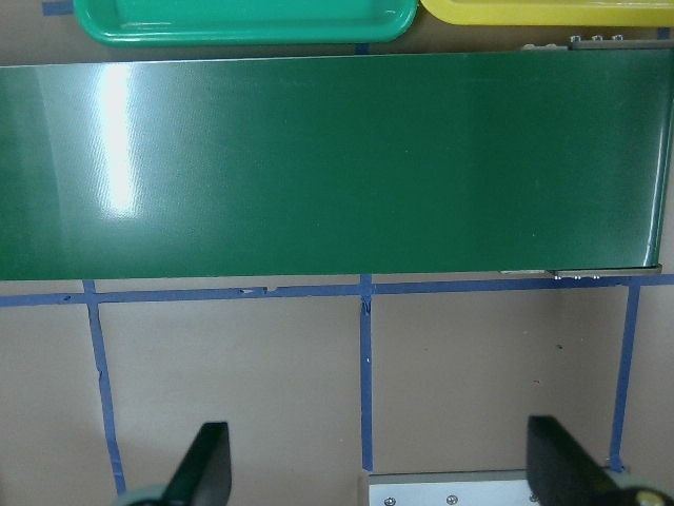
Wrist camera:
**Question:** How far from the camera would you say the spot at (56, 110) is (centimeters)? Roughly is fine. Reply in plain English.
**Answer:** In camera coordinates, the spot at (56, 110) has a depth of 34 centimeters.

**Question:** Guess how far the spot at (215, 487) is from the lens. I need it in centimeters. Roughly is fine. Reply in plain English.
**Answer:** The estimated depth of the spot at (215, 487) from the camera is 13 centimeters.

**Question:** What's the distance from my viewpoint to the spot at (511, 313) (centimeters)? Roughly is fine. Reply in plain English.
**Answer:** The camera sees the spot at (511, 313) at a depth of 44 centimeters.

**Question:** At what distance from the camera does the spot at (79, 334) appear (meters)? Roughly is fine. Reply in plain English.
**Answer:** The range from the camera to the spot at (79, 334) is 0.44 meters.

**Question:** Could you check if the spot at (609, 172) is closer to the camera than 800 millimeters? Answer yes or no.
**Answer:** Yes.

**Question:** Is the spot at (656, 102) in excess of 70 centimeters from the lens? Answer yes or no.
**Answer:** No.

